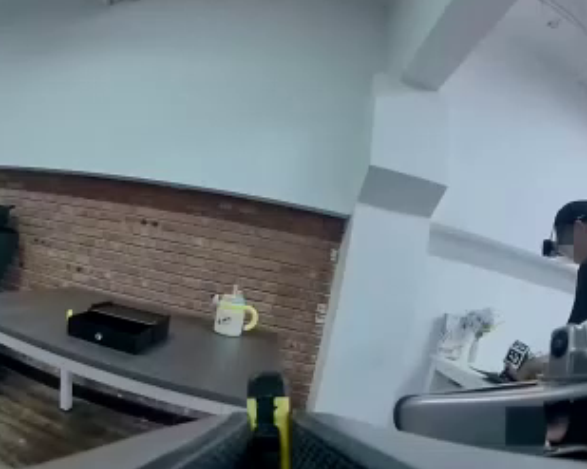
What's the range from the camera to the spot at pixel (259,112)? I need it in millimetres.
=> approx. 1518 millimetres
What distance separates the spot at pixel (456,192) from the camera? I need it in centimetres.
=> approx. 153.2 centimetres
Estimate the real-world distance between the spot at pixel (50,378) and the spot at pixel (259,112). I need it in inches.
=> approx. 82.5 inches
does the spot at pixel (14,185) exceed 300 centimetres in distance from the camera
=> no
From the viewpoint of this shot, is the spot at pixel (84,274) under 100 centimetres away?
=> no
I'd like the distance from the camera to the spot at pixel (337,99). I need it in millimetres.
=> approx. 1564 millimetres
